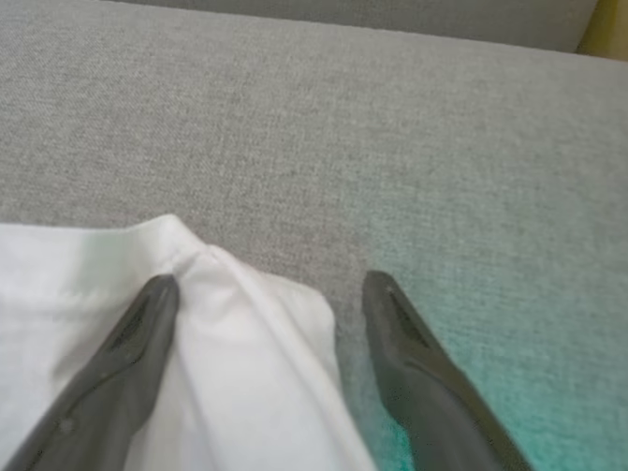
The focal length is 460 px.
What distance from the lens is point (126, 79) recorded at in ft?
0.459

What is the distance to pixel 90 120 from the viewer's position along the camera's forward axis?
0.132m

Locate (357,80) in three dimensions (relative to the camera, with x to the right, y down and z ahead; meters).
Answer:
(0.012, -0.046, 0.140)

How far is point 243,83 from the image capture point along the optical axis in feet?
0.453

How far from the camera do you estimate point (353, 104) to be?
134 mm

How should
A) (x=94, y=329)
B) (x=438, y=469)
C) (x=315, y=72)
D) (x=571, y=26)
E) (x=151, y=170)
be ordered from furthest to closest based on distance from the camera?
(x=571, y=26), (x=315, y=72), (x=151, y=170), (x=94, y=329), (x=438, y=469)

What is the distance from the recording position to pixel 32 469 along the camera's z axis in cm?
5.6

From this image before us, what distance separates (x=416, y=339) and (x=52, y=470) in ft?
0.203

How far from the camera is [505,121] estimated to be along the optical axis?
0.135m

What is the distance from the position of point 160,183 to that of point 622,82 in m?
0.144

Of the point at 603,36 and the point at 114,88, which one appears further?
the point at 603,36

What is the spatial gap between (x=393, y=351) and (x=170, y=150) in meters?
0.080

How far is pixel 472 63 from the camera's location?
152 mm

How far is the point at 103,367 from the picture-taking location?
74 mm

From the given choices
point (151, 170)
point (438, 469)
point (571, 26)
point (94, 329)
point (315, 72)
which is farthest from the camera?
point (571, 26)

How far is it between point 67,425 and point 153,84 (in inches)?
4.21

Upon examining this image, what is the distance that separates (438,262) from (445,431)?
4.3 centimetres

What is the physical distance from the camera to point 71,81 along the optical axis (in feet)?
0.470

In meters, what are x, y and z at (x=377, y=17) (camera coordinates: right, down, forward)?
(0.038, -0.133, 0.290)

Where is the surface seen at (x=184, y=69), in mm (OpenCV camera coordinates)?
(-40, -52, 142)

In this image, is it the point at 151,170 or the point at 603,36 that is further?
the point at 603,36

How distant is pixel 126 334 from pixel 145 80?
89mm

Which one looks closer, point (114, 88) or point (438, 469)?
point (438, 469)
